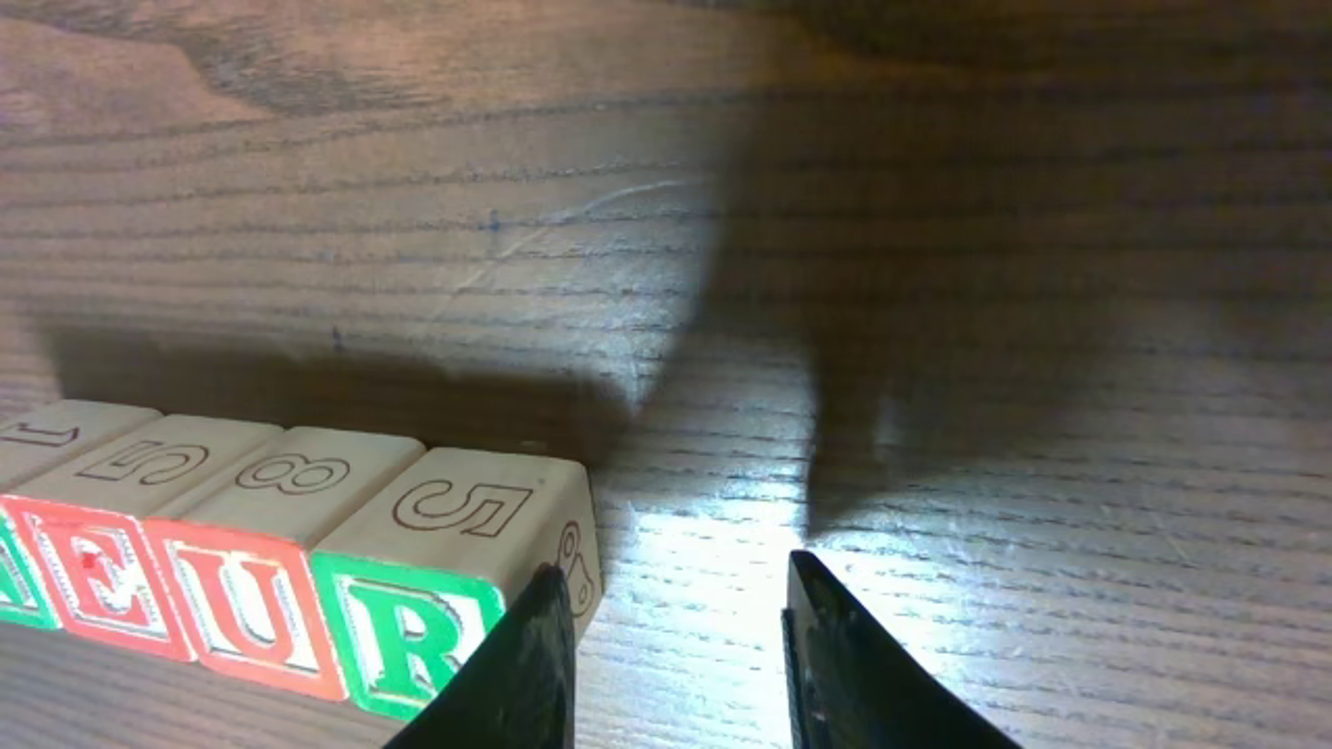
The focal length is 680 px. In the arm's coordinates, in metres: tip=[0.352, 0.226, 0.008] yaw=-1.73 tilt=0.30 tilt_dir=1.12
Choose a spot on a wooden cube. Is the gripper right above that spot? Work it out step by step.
Wooden cube: at (80, 506)
Going straight down, the gripper lands at: (689, 549)
Gap right in the picture ≈ -0.086 m
Gap up in the picture ≈ 0.012 m
Picture right, in the arm's axes = (cos(yaw), sin(yaw)) = (cos(-1.73), sin(-1.73)) = (-0.159, -0.987)
Picture up, in the arm's axes = (-sin(yaw), cos(yaw)) = (0.987, -0.159)
Move = gap right * picture right + gap up * picture up = -0.086 * (-0.159, -0.987) + 0.012 * (0.987, -0.159) = (0.026, 0.083) m
Target = tip + move = (0.352, 0.226) + (0.026, 0.083) = (0.378, 0.309) m
Distance to move = sqrt(0.026^2 + 0.083^2) = 0.087 m
Lined up (within 0.02 m)? 0.087 >= 0.02, so no
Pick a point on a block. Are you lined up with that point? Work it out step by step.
Block: at (438, 552)
Going straight down, the gripper lands at: (689, 549)
Gap right in the picture ≈ -0.026 m
Gap up in the picture ≈ 0.013 m
Picture right, in the arm's axes = (cos(yaw), sin(yaw)) = (cos(-1.73), sin(-1.73)) = (-0.159, -0.987)
Picture up, in the arm's axes = (-sin(yaw), cos(yaw)) = (0.987, -0.159)
Move = gap right * picture right + gap up * picture up = -0.026 * (-0.159, -0.987) + 0.013 * (0.987, -0.159) = (0.017, 0.024) m
Target = tip + move = (0.352, 0.226) + (0.017, 0.024) = (0.369, 0.250) m
Distance to move = sqrt(0.017^2 + 0.024^2) = 0.029 m
Lined up (within 0.02 m)? 0.029 >= 0.02, so no
